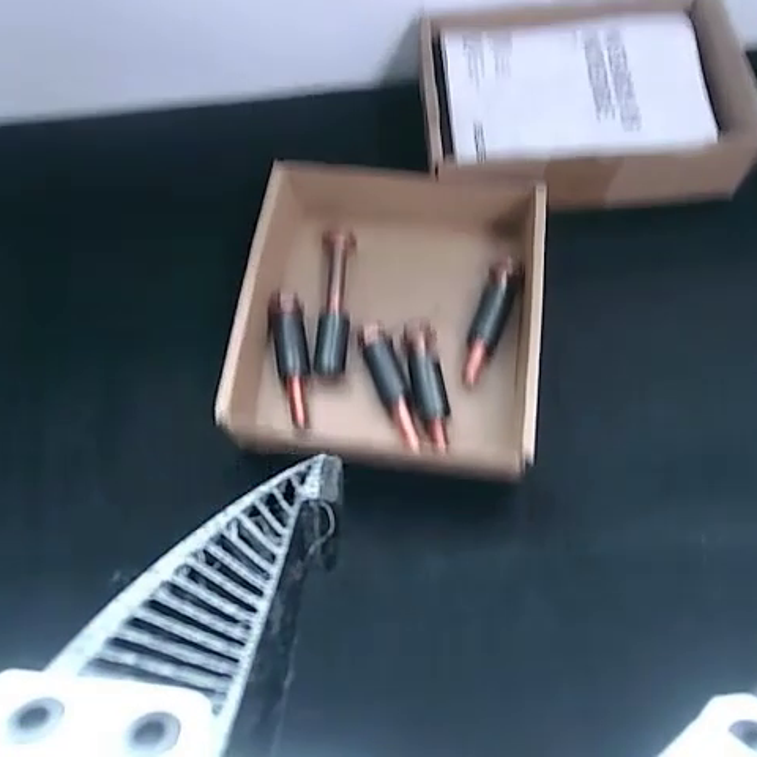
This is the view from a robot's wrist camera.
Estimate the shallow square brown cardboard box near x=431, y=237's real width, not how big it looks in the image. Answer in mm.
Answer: 159 millimeters.
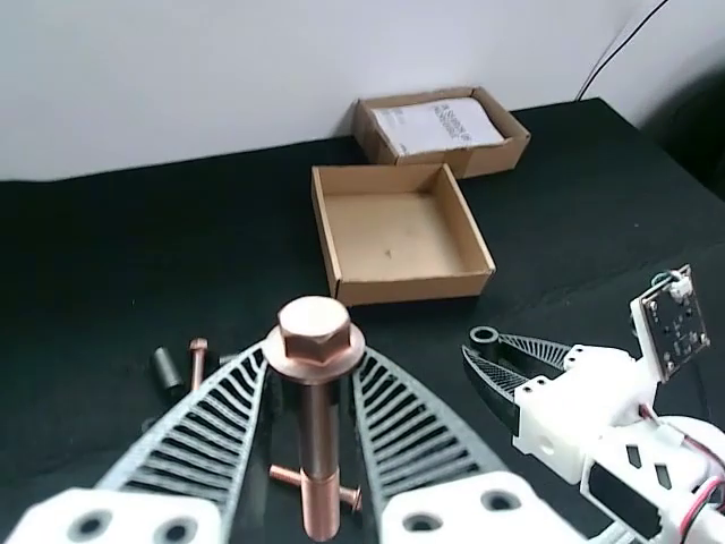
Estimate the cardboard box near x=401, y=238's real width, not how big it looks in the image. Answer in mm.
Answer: 164 millimeters.
